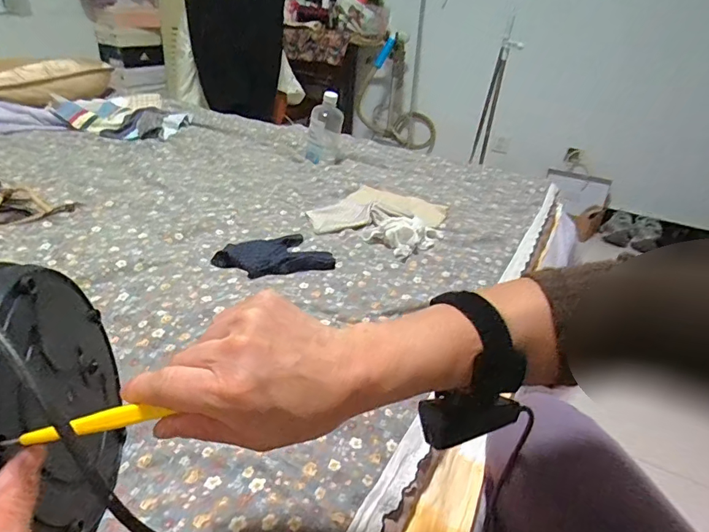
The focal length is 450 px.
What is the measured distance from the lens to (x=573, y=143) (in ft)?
7.933

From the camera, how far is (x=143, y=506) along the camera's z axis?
33.5 centimetres

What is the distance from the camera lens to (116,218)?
0.713m

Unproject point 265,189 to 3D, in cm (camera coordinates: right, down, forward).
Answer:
(-17.6, -15.1, 89.5)

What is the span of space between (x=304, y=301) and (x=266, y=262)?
0.089 meters

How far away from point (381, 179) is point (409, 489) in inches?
28.49

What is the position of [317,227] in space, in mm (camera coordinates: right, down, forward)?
(-63, -64, 762)

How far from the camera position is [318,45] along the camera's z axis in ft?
7.655

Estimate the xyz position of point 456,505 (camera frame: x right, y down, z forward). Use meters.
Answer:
(0.100, 0.236, 0.444)

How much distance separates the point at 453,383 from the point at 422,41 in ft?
8.199

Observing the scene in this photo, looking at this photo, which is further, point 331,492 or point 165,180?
point 165,180

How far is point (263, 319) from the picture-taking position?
9.93 inches

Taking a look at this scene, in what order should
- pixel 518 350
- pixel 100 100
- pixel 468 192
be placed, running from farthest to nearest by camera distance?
pixel 100 100, pixel 468 192, pixel 518 350

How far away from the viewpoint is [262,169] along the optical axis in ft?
3.311

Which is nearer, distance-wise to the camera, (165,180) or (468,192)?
(165,180)

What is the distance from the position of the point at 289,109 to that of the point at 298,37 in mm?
354

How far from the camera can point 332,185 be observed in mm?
935

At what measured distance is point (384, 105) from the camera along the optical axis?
266.9 cm

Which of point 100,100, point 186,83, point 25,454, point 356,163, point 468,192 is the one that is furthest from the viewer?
point 186,83

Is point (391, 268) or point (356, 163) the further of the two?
point (356, 163)

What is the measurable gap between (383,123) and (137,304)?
2472 mm

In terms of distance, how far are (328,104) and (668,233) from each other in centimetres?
218.7

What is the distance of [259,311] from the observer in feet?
0.838
